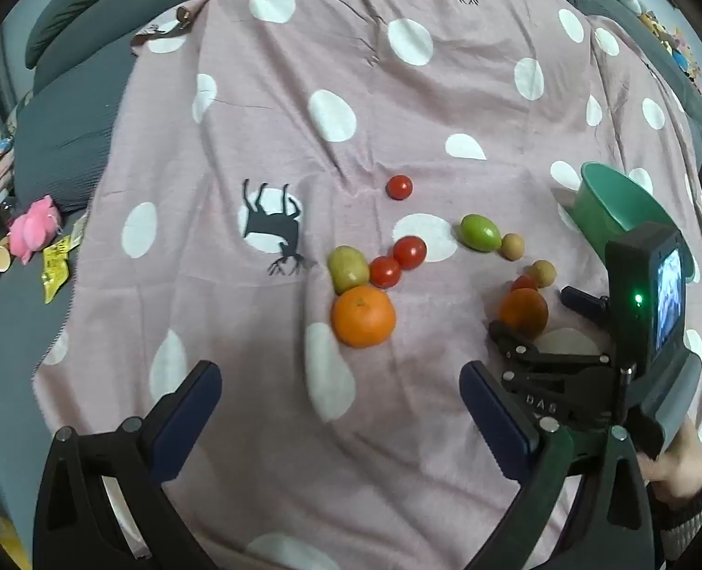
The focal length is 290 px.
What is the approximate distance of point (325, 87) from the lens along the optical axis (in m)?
0.291

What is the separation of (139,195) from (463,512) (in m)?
0.443

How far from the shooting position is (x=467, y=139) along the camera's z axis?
14.20 inches

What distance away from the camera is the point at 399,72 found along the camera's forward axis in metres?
0.297

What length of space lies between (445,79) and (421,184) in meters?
0.163

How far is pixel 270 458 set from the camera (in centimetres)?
15.6

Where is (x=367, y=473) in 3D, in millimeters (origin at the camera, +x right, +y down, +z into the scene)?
(10, 112, 143)

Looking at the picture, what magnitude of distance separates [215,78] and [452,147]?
0.327 meters

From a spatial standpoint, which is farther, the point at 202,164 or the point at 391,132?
the point at 391,132

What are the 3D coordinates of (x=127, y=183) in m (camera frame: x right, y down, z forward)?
(-0.294, -0.134, 0.276)

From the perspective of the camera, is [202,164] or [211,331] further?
[202,164]

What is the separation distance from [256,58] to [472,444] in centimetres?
44.3

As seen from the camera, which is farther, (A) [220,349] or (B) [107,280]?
(B) [107,280]

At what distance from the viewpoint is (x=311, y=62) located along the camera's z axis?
0.911ft

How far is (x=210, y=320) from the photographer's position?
0.713 ft

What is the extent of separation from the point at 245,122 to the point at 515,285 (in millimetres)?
323

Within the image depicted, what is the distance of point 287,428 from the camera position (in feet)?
0.552

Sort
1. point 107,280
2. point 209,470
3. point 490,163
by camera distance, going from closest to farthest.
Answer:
point 209,470, point 107,280, point 490,163

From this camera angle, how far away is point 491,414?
0.081 metres

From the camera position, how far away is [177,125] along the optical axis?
10.81 inches

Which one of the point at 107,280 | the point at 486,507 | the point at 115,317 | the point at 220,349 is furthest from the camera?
the point at 107,280

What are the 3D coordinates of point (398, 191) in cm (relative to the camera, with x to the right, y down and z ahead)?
(5.4, -10.7, 31.2)

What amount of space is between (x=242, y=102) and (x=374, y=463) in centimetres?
36.5
